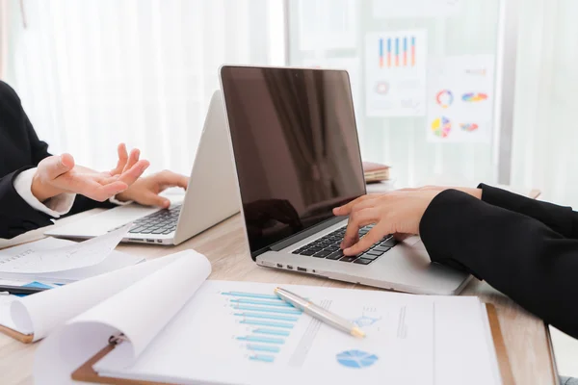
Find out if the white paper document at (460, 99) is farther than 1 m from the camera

Yep

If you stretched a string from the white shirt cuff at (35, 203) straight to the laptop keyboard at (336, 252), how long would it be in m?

0.41

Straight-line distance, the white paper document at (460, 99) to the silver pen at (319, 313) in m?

1.56

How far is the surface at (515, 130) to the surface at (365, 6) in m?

0.56

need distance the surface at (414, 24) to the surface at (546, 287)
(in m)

1.55

